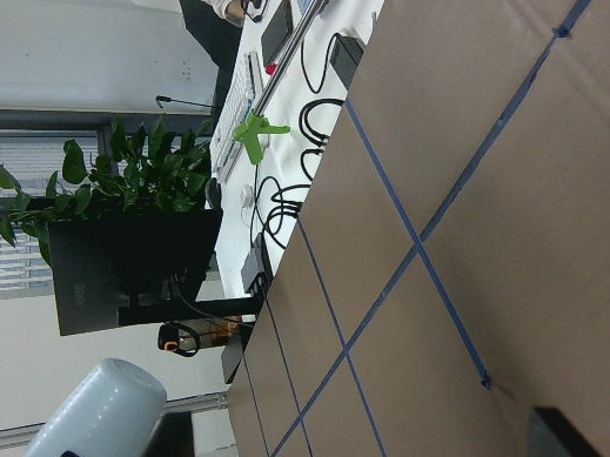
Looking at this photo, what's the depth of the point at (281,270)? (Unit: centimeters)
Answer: 97.3
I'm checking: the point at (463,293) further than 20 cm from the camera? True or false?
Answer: True
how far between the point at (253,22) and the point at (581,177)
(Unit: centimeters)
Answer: 103.7
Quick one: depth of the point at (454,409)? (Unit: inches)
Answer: 21.2
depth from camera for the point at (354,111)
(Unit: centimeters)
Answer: 69.0
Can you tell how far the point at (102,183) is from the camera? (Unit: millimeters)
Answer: 3049
